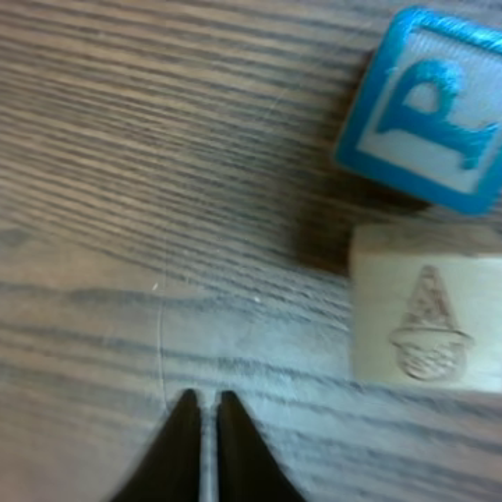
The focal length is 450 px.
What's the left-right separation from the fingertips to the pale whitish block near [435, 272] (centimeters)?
right 4.5
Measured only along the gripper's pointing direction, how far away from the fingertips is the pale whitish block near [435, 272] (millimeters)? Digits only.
6
